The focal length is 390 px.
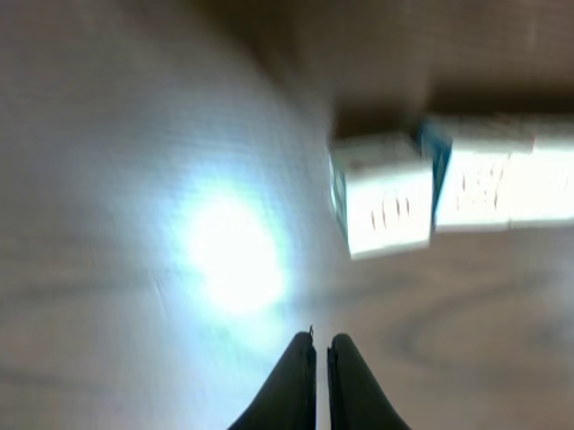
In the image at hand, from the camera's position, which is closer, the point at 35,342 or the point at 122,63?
the point at 122,63

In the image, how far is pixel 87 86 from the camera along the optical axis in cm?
13.0

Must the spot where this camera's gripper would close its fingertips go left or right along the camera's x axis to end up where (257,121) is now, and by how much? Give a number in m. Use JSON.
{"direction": "left", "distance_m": 0.018}

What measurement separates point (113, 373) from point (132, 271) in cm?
6.3

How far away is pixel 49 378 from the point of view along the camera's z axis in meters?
0.190

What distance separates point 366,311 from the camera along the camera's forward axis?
192 mm

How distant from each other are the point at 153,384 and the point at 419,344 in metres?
0.141

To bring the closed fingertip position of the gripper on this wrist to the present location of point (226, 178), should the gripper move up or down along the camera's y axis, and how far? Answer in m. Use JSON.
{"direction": "up", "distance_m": 0.048}

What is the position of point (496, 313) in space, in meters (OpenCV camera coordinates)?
(0.117, 0.055, 0.206)

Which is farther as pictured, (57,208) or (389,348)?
(389,348)

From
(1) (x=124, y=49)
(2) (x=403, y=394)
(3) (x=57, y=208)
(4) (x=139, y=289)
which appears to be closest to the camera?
(1) (x=124, y=49)

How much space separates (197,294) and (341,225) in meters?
0.072

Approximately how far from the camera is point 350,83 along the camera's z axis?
0.137m

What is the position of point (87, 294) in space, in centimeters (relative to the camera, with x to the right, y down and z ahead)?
(-8.2, 3.3, 16.9)

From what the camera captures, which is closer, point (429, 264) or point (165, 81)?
point (165, 81)

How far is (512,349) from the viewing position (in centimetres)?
22.4

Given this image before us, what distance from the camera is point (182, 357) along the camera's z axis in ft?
0.635

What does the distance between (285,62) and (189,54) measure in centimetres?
3.1

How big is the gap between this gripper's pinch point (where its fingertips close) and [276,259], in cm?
7.8

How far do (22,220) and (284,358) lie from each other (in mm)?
122

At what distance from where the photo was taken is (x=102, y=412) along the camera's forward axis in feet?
0.676

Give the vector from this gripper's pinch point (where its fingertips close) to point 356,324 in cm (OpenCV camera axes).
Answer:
(2.8, 2.2, 10.2)

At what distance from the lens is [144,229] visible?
0.157 metres

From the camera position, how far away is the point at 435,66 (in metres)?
0.137

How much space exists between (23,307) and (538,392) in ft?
1.001

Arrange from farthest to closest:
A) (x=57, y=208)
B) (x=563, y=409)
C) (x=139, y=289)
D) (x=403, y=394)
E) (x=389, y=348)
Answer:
(x=563, y=409)
(x=403, y=394)
(x=389, y=348)
(x=139, y=289)
(x=57, y=208)

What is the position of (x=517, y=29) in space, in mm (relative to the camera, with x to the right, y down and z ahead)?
(84, -68, 133)
